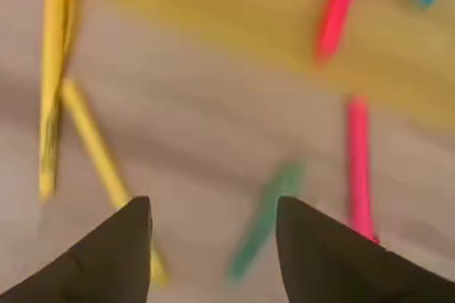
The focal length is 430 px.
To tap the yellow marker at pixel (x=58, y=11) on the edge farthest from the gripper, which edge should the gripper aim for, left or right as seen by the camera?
Left
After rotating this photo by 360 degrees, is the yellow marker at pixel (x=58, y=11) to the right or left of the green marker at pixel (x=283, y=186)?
Left
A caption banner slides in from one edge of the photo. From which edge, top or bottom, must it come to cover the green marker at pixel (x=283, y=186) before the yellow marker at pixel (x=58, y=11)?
Bottom
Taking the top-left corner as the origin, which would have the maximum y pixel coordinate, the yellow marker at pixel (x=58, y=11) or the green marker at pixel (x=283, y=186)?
The green marker
